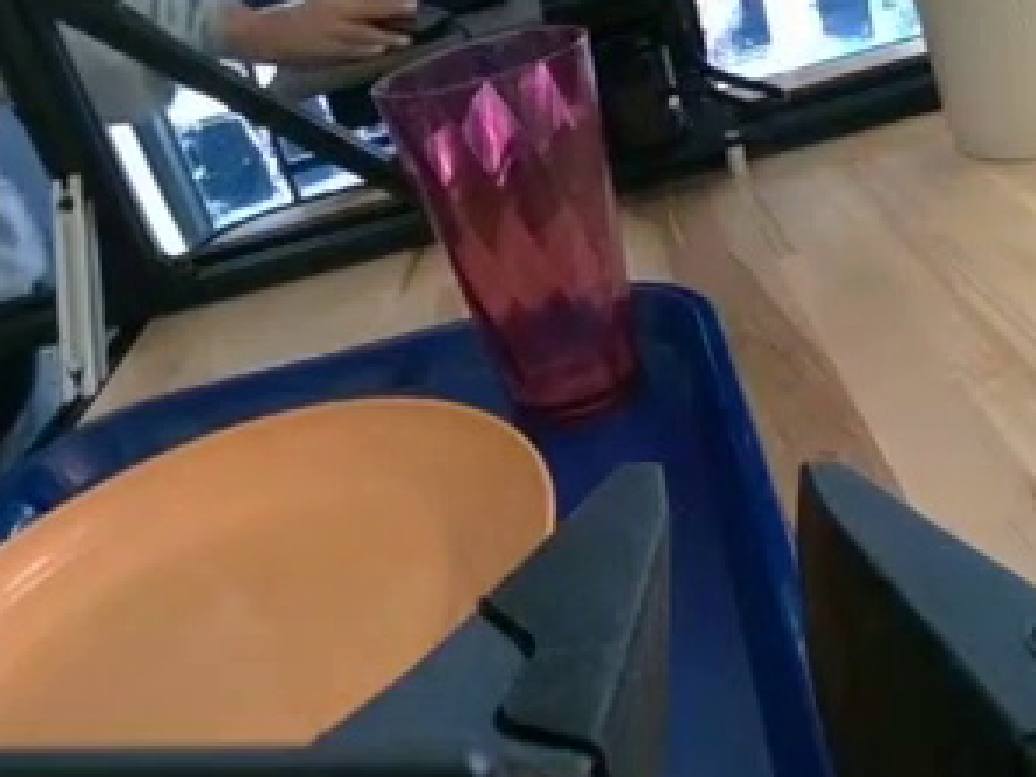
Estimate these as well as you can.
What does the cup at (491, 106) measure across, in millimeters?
Looks like 74 mm.

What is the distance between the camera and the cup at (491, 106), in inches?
17 in.

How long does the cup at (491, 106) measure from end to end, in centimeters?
It comes to about 16 cm.

